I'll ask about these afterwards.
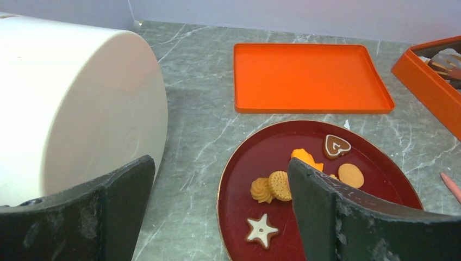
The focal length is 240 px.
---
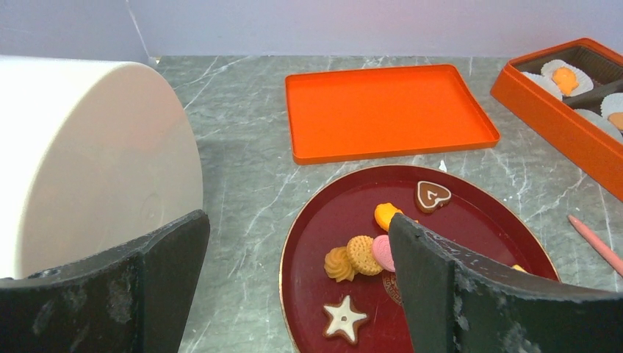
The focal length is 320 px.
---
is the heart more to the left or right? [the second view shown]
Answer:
right
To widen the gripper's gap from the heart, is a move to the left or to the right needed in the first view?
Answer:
left
